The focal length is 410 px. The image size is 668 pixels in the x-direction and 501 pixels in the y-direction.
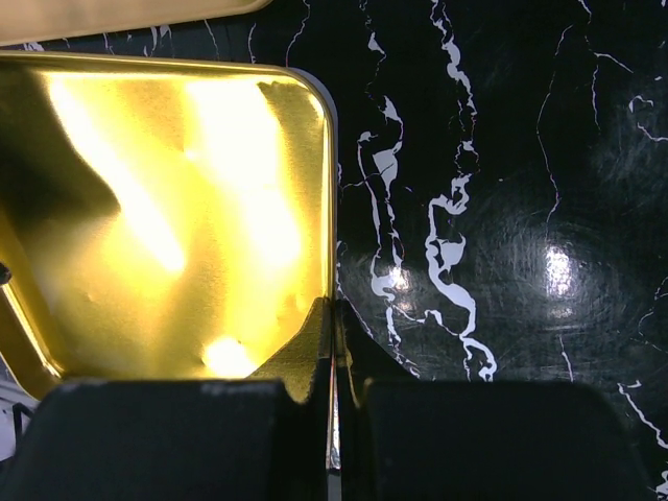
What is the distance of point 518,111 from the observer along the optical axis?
7.60 inches

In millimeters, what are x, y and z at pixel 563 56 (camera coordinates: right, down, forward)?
(99, -87, 177)

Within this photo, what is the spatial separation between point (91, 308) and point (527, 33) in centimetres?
23.5

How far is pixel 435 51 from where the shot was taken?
19.9 centimetres

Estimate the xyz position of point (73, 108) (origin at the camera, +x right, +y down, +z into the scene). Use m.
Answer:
(-0.102, -0.056, 0.155)

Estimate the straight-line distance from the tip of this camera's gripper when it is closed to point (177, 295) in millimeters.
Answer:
74

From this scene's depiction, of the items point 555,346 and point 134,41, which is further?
point 134,41

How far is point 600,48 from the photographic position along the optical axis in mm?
171

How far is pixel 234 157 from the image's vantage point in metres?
0.15

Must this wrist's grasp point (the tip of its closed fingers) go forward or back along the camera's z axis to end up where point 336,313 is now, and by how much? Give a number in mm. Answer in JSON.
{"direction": "back", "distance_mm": 21}

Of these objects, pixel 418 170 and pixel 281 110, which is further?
pixel 418 170

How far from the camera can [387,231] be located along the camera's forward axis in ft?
0.81

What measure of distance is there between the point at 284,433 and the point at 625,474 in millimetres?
29

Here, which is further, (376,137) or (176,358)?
(376,137)

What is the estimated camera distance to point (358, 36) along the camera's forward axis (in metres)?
0.21

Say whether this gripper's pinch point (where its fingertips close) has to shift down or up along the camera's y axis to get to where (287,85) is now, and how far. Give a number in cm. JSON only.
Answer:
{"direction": "up", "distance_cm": 7.7}

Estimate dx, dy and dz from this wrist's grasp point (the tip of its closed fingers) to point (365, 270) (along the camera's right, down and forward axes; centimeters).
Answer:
(2.0, -0.9, 11.5)

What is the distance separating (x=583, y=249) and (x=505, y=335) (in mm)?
66

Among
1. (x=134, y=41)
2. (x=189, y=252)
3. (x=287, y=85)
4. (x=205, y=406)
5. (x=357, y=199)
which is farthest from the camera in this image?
(x=134, y=41)

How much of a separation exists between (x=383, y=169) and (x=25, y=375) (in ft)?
0.70

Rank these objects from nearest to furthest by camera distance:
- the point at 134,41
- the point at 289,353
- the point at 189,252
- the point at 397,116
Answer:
the point at 289,353 → the point at 189,252 → the point at 397,116 → the point at 134,41

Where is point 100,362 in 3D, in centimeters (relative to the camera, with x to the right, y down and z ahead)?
(-12.0, 5.5, 20.5)

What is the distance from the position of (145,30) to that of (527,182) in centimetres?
25.9

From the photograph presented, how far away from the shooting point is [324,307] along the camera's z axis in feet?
0.44

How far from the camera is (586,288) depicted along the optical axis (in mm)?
209

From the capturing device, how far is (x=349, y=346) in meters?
0.10

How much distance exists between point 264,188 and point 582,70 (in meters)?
0.15
